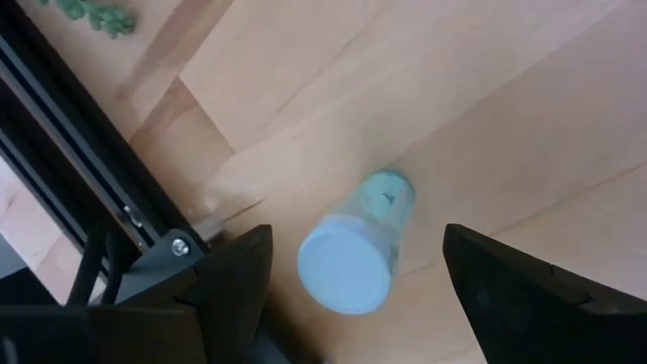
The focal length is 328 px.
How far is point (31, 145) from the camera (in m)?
0.200
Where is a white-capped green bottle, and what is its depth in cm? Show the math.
Position in the image: (353, 252)
Opposite edges: (315, 227), (398, 250)
Apparent span = √((398 − 315)² + (250 − 227)²) = 86 px
Physical span ≈ 2.3 cm
Depth = focal length × physical span / apparent span = 328 × 2.3 / 86 = 8.8 cm
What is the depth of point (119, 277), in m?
0.188
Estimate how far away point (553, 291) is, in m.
0.063
